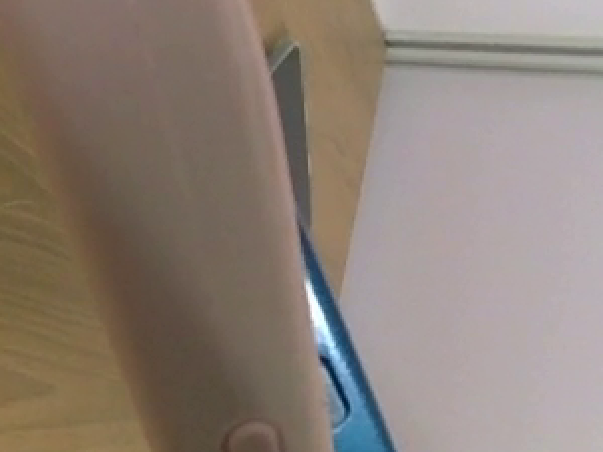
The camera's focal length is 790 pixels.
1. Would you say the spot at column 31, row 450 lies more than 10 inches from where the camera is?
yes
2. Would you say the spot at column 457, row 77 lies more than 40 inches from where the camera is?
no
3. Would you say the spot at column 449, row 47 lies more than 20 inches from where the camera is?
yes
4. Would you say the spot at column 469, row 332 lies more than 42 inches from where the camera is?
no
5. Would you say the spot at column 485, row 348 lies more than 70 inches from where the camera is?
no
